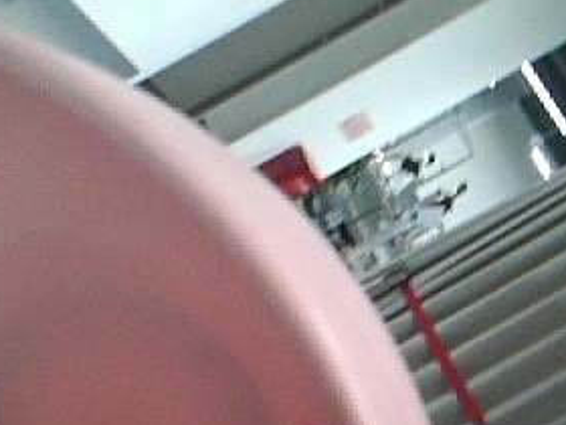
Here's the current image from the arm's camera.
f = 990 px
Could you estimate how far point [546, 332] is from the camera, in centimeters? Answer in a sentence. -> Point [546, 332] is at a depth of 283.3 cm.
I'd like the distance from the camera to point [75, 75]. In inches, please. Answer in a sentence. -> Measured from the camera, point [75, 75] is 3.8 in away.
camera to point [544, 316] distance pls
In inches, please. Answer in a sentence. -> The z-distance from the camera to point [544, 316] is 112.4 in.
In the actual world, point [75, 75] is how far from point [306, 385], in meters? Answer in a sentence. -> The distance separating point [75, 75] and point [306, 385] is roughly 0.060 m.
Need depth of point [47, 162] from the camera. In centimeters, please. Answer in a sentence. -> Point [47, 162] is at a depth of 13.7 cm.
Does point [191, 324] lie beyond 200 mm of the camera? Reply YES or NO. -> NO.
